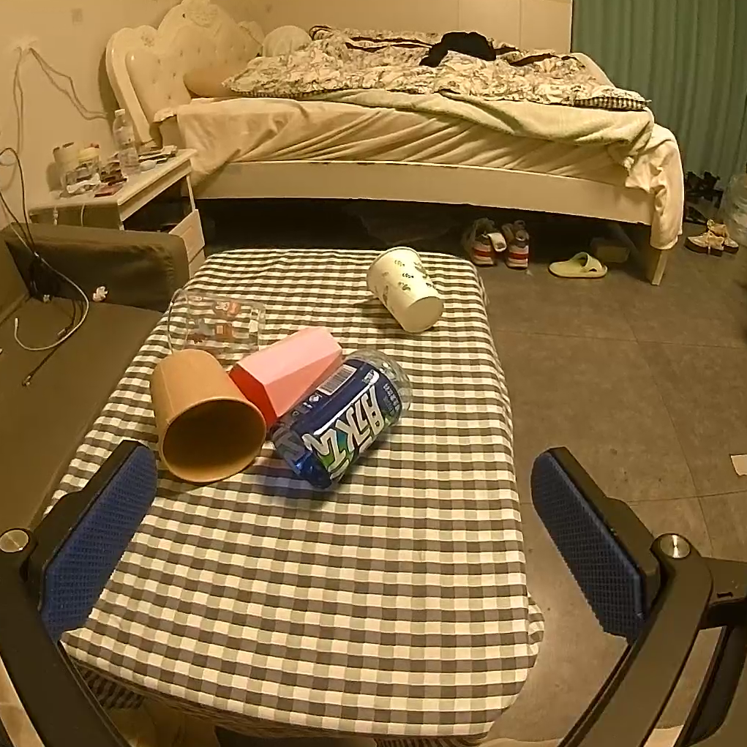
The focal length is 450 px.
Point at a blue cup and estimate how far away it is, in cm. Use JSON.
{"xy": [342, 418], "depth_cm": 32.6}
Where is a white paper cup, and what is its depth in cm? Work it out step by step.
Position in the image: (405, 290)
Edges: (382, 252), (425, 330)
Size in pixels = √((425 - 382)² + (330 - 252)²) = 89 px
Real size ≈ 10.3 cm
Depth = focal length × real size / size in pixels = 450 × 10.3 / 89 = 52.1 cm
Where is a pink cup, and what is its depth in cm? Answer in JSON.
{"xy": [288, 371], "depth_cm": 38.4}
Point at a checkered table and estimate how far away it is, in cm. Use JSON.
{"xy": [302, 571], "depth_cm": 28.6}
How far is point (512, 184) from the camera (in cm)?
141.7
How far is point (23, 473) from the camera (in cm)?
56.8
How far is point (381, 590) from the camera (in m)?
0.271
